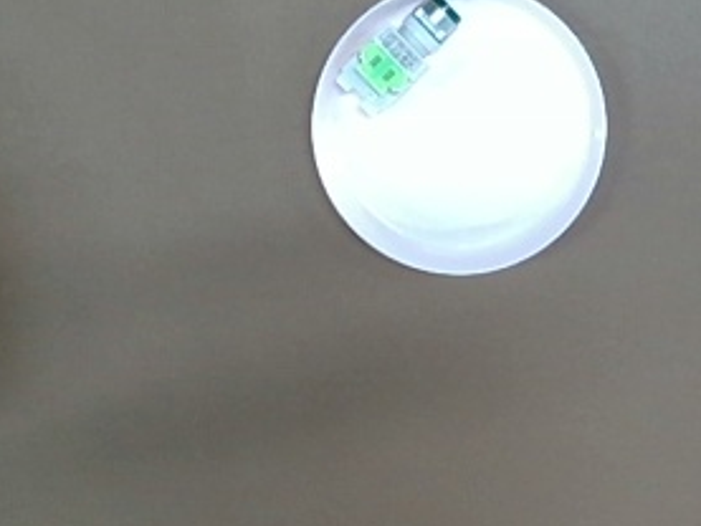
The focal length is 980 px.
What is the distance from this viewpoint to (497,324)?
0.640 m

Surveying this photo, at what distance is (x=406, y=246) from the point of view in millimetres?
625

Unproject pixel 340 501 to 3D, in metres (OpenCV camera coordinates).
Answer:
(-0.005, 0.162, 0.679)

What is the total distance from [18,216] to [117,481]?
0.630ft

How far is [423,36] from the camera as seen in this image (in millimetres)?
582

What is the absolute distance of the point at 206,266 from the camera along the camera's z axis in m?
0.661

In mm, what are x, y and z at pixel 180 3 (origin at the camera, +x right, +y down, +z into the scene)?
(-106, -165, 631)

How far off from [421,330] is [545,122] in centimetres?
15.8

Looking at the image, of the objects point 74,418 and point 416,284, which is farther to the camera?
point 74,418

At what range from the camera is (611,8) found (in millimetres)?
592

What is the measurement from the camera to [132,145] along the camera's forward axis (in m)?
0.653

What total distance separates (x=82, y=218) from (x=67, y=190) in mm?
21

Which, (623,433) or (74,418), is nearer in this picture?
(623,433)

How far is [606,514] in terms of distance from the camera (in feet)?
2.145

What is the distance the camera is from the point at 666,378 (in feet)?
2.070

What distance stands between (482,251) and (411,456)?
15.1 cm

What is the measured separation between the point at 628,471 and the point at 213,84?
374mm

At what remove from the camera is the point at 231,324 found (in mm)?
666

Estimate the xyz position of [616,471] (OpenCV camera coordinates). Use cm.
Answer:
(17.9, 14.0, 64.8)

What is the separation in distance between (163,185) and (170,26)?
0.336 ft
